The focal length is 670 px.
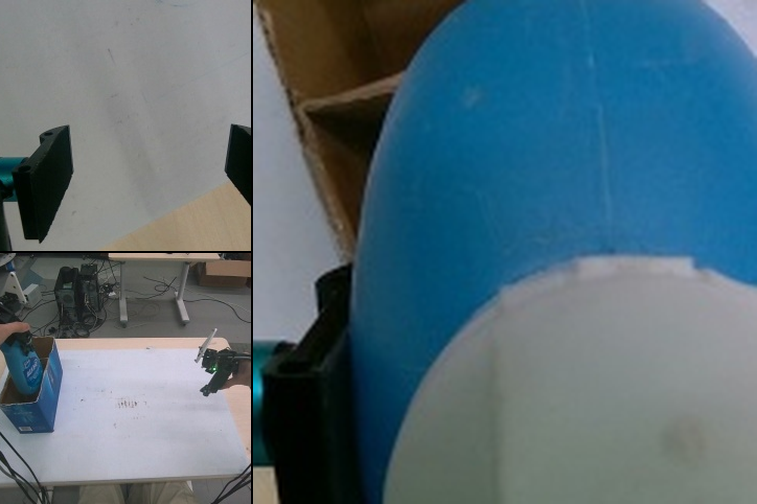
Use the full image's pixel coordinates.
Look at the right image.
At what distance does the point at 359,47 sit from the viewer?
33.8 cm

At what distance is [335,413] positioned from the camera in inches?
3.28

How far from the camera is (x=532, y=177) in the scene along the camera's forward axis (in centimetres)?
7.7

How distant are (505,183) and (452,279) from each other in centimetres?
1.3

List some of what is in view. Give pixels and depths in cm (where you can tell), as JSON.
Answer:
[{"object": "bottle", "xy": [601, 183], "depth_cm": 7.6}, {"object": "cardboard divider", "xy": [350, 110]}]

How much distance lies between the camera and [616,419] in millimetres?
55

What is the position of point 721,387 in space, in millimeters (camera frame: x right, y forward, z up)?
(18, 55, -11)

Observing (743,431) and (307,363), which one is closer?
(743,431)

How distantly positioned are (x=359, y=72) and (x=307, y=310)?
14.7cm

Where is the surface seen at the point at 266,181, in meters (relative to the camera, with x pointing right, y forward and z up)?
(-0.136, 0.388, 0.040)

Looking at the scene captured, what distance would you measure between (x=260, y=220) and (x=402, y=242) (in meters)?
0.335

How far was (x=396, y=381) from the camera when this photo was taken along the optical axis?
81mm

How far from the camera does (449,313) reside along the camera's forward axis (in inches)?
3.01

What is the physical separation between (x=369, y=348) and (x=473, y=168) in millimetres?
26

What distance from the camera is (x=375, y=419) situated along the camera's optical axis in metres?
0.084

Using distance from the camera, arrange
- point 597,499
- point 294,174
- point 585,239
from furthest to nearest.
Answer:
1. point 294,174
2. point 585,239
3. point 597,499

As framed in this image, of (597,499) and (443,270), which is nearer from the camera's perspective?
(597,499)

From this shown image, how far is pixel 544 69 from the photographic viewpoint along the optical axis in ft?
0.278
